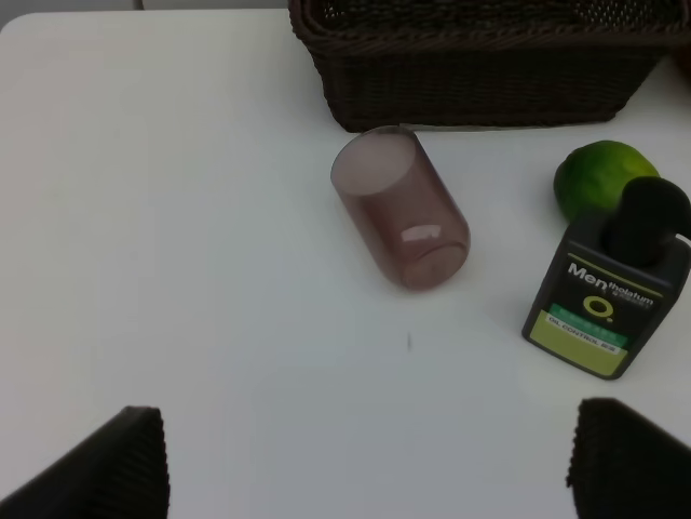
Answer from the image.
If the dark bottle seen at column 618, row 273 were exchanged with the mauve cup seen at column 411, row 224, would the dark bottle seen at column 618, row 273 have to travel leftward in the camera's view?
yes
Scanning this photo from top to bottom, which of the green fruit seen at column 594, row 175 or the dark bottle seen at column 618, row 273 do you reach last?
the dark bottle
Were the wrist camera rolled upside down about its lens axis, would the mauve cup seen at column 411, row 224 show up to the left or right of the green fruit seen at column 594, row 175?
right
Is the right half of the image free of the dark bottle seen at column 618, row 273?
no
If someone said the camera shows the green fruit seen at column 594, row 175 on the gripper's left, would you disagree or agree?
disagree
